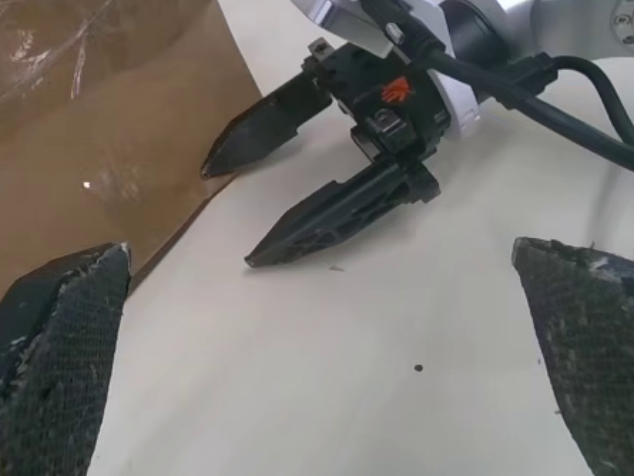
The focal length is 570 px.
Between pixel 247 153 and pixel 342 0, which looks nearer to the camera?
pixel 342 0

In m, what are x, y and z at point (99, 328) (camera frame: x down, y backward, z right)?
(0.014, -0.085, -0.033)

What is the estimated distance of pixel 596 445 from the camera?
0.082 meters

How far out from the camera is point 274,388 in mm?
206

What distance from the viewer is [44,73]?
20.1 cm

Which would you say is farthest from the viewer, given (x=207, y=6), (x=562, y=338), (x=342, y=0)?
(x=207, y=6)

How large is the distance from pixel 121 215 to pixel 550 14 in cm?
19.5

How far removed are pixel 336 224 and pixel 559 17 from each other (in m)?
0.124

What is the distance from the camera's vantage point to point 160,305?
0.748 feet

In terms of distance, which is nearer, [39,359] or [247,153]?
[39,359]

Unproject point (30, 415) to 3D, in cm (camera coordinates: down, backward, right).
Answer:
(2.0, -6.2, -3.2)

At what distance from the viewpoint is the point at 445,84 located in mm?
221

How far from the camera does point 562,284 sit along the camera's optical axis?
3.52 inches

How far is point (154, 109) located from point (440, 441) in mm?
179

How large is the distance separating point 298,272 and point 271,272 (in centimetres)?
1.2

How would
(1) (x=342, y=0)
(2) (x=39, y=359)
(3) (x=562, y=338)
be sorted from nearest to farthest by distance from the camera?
(2) (x=39, y=359) < (3) (x=562, y=338) < (1) (x=342, y=0)

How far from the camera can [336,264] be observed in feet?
0.819

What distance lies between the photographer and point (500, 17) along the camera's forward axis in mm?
230

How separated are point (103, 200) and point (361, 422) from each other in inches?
5.19

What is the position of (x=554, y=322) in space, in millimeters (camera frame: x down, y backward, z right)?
(13, -92, 37)

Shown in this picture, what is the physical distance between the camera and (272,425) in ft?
0.642

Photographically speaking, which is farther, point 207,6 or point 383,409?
point 207,6

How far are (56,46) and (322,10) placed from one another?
0.333 ft
